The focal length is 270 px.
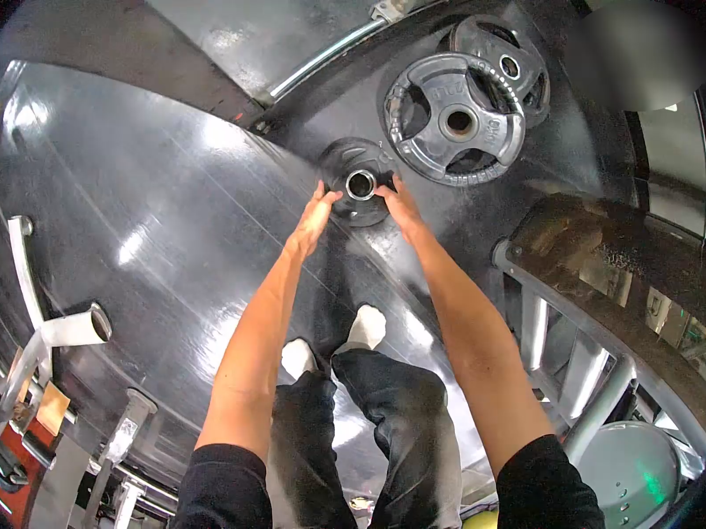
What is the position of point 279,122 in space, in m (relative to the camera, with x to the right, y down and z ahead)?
(-0.159, -0.316, 0.527)

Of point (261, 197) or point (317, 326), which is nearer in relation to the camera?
point (261, 197)

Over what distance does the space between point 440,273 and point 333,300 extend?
1.292ft

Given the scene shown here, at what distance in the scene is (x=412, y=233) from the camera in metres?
0.43

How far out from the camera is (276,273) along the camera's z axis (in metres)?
0.34

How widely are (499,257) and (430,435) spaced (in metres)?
0.57

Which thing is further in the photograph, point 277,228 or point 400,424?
point 277,228

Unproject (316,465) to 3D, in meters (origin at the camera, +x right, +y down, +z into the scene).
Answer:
(-0.050, 0.290, 0.310)

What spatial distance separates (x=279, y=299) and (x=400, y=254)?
1.414 feet

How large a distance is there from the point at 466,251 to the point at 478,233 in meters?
0.06

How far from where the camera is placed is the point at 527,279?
0.58 meters

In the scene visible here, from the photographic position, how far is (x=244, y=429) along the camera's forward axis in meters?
0.20

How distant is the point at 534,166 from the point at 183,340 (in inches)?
47.52

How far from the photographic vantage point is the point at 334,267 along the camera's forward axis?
2.197 ft

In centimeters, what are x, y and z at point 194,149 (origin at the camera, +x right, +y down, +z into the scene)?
(-37.3, -27.7, 52.1)

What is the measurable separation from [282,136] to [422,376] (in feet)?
1.83

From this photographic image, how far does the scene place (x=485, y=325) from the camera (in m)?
0.27

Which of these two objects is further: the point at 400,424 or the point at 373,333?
the point at 373,333

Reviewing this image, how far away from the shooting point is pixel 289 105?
51.6 cm

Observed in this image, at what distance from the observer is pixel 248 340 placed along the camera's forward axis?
26.5cm

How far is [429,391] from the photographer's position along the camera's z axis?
14.09 inches
